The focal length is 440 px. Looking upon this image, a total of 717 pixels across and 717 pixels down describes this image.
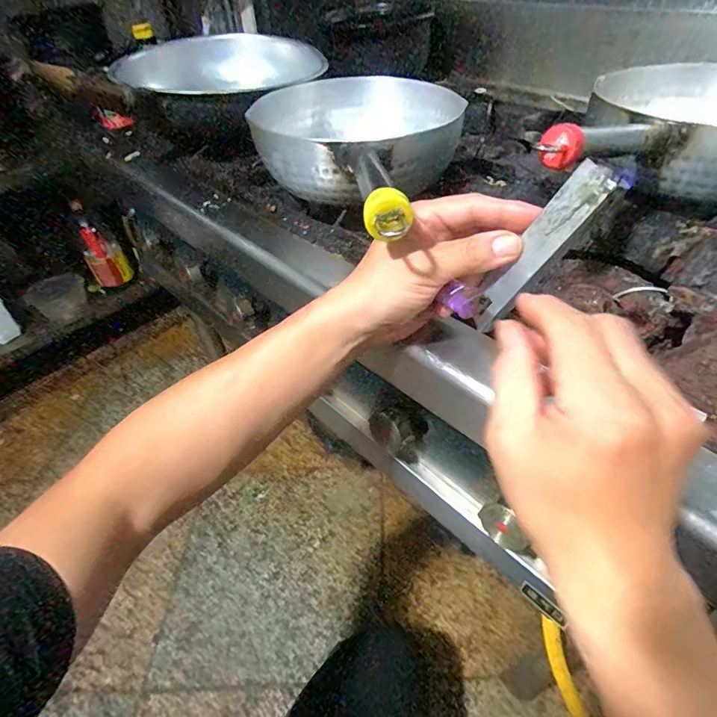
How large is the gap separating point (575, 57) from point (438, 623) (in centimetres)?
106.6

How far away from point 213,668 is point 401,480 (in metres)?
0.557

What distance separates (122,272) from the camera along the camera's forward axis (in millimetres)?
1355

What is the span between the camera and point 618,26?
2.229ft

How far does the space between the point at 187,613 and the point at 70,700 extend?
0.777 ft

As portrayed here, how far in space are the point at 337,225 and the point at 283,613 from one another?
83.6 centimetres

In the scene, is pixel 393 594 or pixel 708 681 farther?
pixel 393 594

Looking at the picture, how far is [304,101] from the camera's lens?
579 millimetres

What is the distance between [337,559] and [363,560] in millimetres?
60

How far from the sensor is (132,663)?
902mm

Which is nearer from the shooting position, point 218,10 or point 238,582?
point 238,582

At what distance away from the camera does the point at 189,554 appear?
3.461ft

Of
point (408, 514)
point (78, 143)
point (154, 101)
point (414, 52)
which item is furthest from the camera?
point (408, 514)

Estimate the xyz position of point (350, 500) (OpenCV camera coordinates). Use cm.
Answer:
(-2.0, 35.6, 110.7)

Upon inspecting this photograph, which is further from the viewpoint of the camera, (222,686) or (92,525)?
(222,686)

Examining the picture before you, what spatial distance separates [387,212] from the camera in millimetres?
269

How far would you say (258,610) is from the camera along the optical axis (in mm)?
948

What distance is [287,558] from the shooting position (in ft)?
3.352

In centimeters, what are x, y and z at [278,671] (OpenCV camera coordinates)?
(-15.8, 61.3, 86.7)

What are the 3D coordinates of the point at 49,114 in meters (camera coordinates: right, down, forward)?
(-0.431, -0.340, 0.616)

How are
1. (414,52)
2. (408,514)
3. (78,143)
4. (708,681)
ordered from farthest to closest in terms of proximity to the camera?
(408,514)
(414,52)
(78,143)
(708,681)

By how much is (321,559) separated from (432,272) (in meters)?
0.894

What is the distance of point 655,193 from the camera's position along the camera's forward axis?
456 mm
